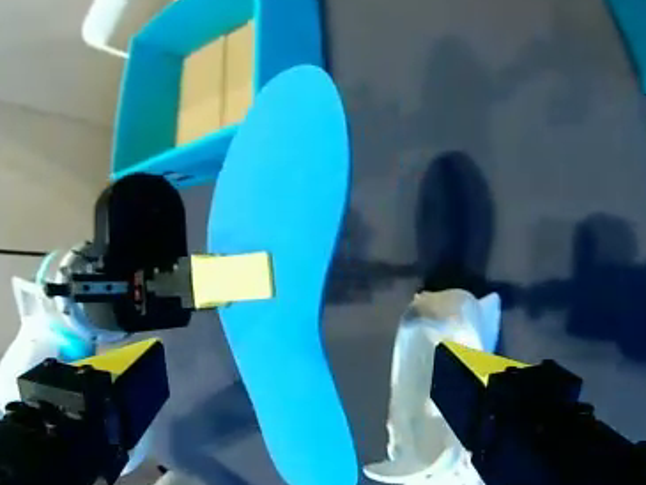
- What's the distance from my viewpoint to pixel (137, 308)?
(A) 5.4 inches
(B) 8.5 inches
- (B)
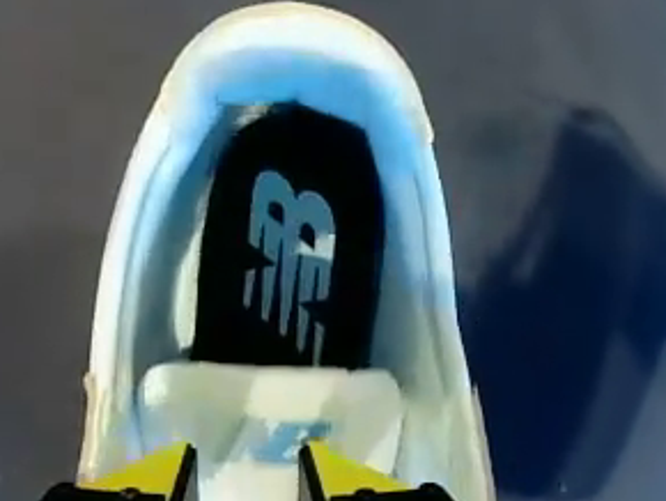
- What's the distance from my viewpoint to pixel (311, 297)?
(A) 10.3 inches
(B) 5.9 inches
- (B)
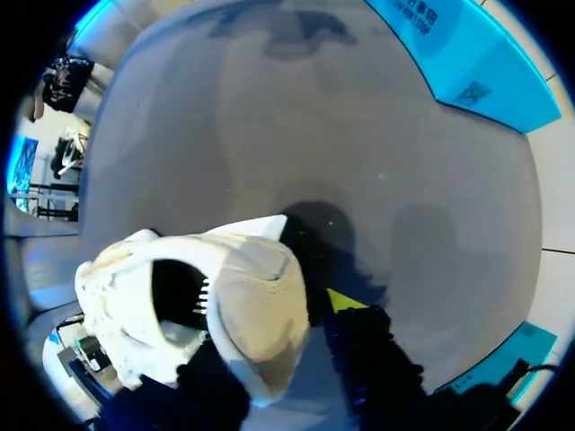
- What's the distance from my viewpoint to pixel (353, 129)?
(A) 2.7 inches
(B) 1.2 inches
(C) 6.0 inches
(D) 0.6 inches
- (C)
